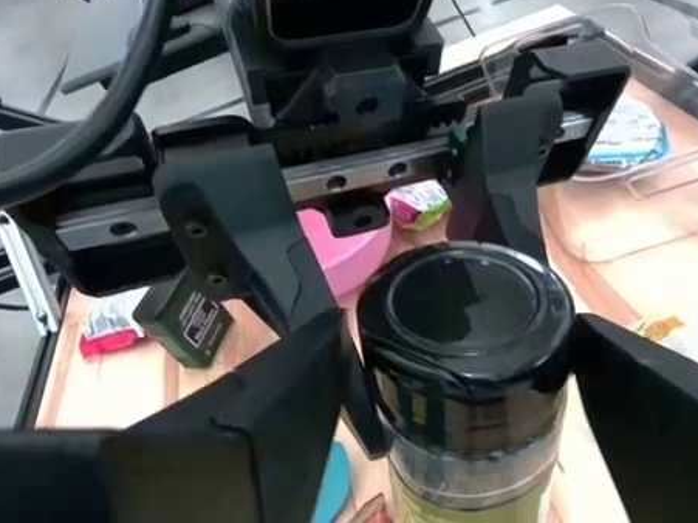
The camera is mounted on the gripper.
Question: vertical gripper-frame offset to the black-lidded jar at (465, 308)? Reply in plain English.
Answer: Just 0.4 inches up.

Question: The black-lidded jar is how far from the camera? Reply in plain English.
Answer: About 3.9 inches from the camera.

